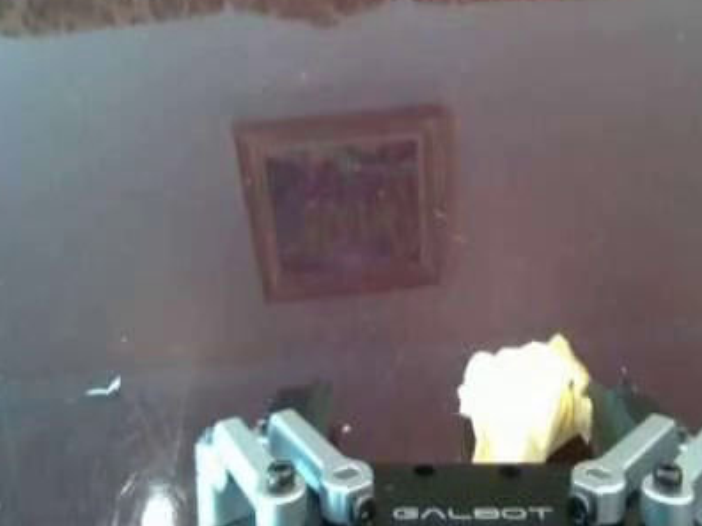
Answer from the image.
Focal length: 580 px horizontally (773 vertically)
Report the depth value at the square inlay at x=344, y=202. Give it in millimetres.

Depth: 355 millimetres.

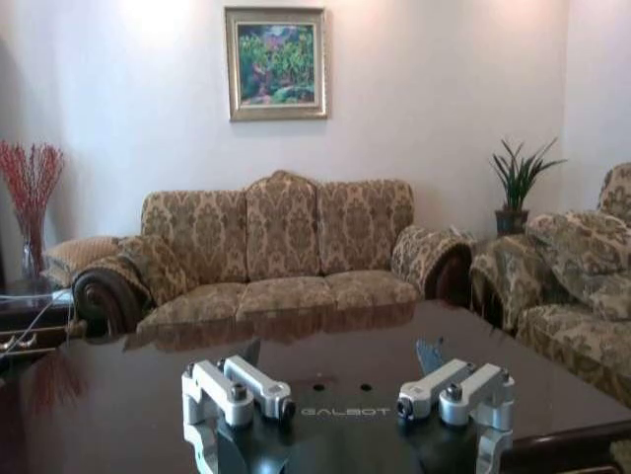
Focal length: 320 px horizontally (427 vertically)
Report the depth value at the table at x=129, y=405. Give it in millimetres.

Depth: 899 millimetres.

